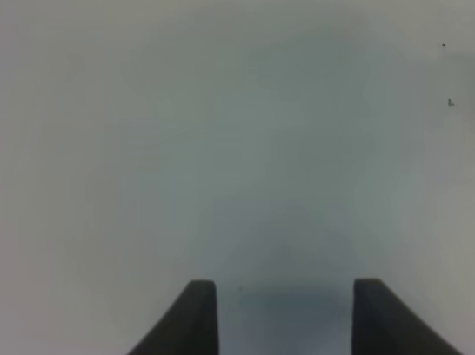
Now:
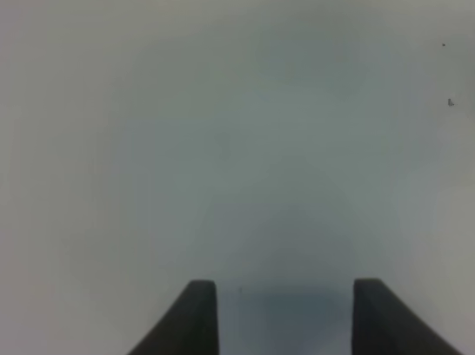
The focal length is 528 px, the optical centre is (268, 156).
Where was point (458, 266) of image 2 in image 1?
[457, 266]
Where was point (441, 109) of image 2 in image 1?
[441, 110]
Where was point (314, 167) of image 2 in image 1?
[314, 167]
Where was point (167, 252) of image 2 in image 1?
[166, 252]
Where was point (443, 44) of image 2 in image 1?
[443, 45]
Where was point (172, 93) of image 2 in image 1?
[172, 93]
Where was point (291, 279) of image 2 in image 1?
[291, 279]
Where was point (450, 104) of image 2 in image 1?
[449, 104]
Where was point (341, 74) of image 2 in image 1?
[341, 74]
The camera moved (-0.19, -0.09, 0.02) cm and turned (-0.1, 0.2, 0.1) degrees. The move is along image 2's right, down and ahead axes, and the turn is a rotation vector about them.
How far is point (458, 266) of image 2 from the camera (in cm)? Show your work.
Same point in image 1: (457, 266)
Lens distortion: small
Corrected for the turn = (457, 266) rotated by (0.1, -0.2, -0.1) degrees = (455, 265)
Shift in x = 455 - 458 = -3 px, too small to triangulate
Estimated depth ≈ 39.9 cm
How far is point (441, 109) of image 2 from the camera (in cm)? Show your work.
Same point in image 1: (441, 110)
Lens distortion: small
Corrected for the turn = (441, 110) rotated by (0.1, -0.2, -0.1) degrees = (439, 109)
Shift in x = 439 - 441 = -2 px, too small to triangulate
Estimated depth ≈ 47.4 cm
